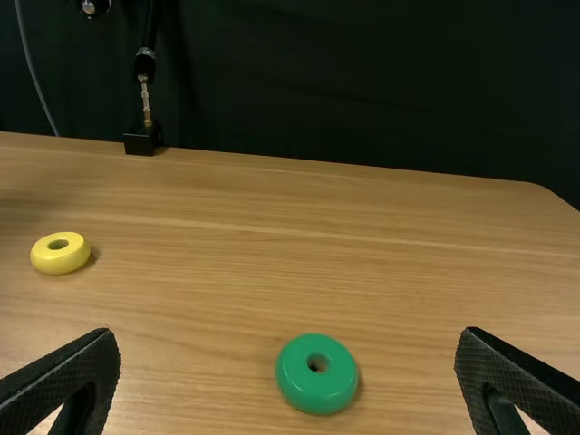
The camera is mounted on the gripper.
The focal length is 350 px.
Give me the range from the camera to point <172, 355>. -> About 263 mm.
Could you estimate how far point <385, 248> is from the camera? -> About 408 mm.
What's the camera's distance to point <271, 210>? -> About 456 mm.
